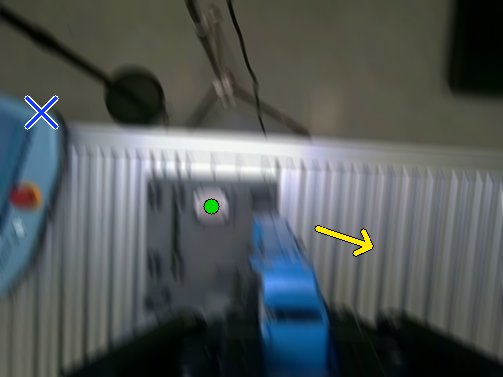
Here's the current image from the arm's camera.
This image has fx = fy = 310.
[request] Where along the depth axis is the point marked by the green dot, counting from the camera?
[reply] about 46.8 centimetres
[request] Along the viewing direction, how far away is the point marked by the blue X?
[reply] about 43.5 centimetres
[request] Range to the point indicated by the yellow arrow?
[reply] about 49.5 centimetres
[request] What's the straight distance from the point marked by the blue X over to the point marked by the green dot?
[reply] about 27.4 centimetres
